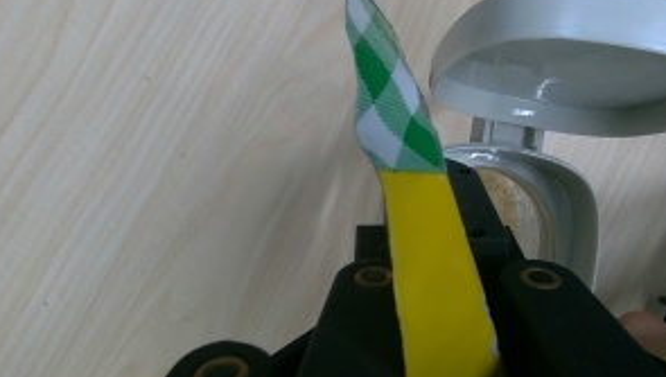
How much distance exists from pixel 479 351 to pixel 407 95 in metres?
0.046

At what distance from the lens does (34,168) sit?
0.870ft

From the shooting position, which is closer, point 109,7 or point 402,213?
point 402,213

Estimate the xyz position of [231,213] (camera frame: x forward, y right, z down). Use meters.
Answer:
(0.267, -0.053, 0.013)

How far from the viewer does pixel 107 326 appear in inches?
10.52

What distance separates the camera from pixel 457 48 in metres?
0.102

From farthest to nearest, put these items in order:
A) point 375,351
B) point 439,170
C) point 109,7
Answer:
point 109,7, point 439,170, point 375,351

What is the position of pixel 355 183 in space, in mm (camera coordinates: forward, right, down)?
(267, 13, -3)

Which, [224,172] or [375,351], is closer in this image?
[375,351]

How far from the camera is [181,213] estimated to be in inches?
10.49

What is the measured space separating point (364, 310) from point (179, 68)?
22.6 cm

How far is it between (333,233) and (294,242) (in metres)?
0.021

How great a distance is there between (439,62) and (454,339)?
8.8 cm

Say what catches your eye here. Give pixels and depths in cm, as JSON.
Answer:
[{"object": "container", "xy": [542, 202], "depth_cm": 18.4}]

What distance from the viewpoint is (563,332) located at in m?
0.059

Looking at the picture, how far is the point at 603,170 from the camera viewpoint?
268mm

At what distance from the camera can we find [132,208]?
266mm

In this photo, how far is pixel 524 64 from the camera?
0.458ft
